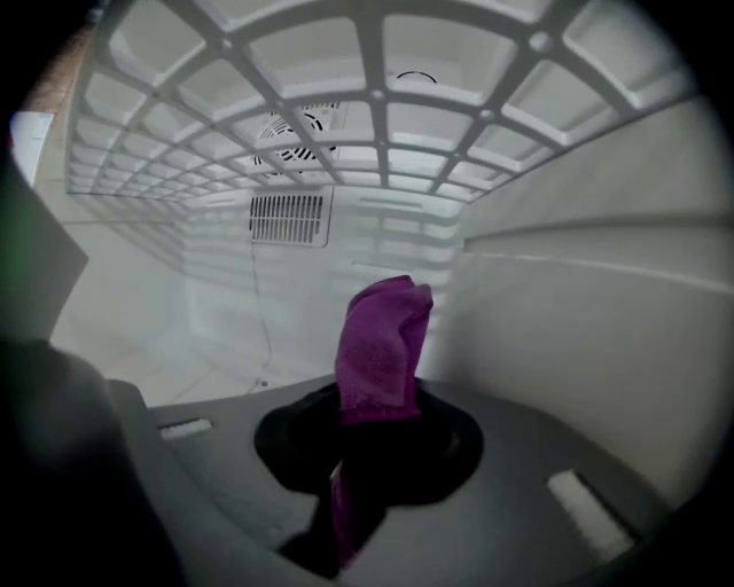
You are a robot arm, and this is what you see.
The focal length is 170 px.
- Give me the direct distance from the vent grille seen at column 289, row 216 to the spot at column 225, row 278. In centimetres, please. No need to be exact. Just the number.
= 12
- So how far away from us is the vent grille seen at column 289, row 216 in this picture? In centimetres, please. No need to be exact. Just the number.
= 15
- I want to know how far the spot at column 404, row 204 is from the camera. In centimetres, please. No need to be exact. Just the number.
= 14
- What's the camera's distance to the purple cloth seen at column 384, row 339? In centimetres, please. No need to be exact. Just the number.
= 7
- Please give distance of the purple cloth seen at column 384, row 339 from the spot at column 351, row 182. In centimetres, please. No need to be exact. Just the number.
= 11
